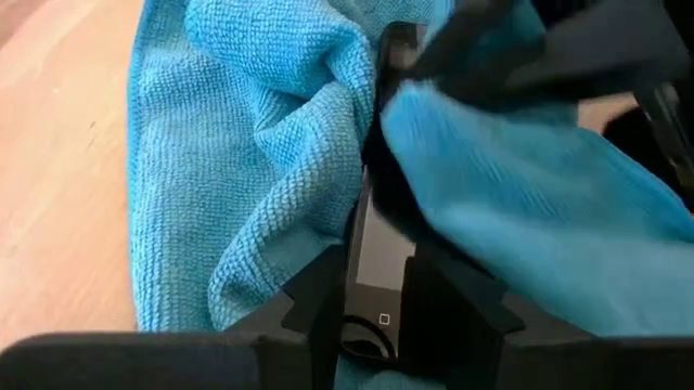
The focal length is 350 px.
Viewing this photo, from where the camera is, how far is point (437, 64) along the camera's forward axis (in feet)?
0.370

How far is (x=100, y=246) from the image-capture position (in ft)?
0.354

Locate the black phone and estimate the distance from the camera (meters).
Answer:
[373,260], 0.115 meters

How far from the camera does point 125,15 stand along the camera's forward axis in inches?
6.13

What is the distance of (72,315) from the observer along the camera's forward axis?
0.321 ft

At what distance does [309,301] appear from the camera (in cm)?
6.8

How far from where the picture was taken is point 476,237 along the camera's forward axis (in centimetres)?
10.4

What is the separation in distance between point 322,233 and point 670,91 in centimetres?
12.2

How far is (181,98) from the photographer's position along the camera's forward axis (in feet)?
0.427

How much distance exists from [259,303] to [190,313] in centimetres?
2.0

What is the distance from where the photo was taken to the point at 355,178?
10.8 cm

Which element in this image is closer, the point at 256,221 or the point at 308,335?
the point at 308,335

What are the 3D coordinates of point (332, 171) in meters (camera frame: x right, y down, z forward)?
(-0.005, -0.008, 0.101)

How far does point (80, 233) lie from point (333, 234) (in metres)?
0.079

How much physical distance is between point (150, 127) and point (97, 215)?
0.112 feet

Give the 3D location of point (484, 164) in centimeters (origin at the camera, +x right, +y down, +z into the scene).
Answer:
(4.1, -1.0, 10.6)
